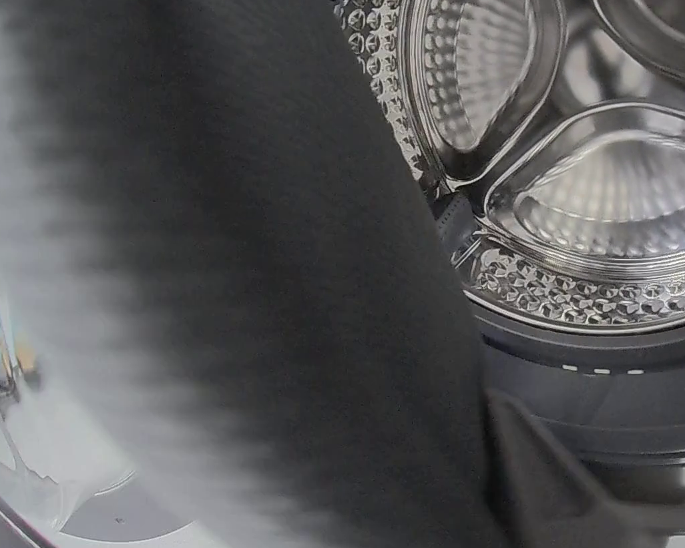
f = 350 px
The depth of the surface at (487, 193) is 43.8 centimeters.
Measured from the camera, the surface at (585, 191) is 33.7 centimeters away.
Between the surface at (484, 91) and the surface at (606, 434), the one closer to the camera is the surface at (606, 434).
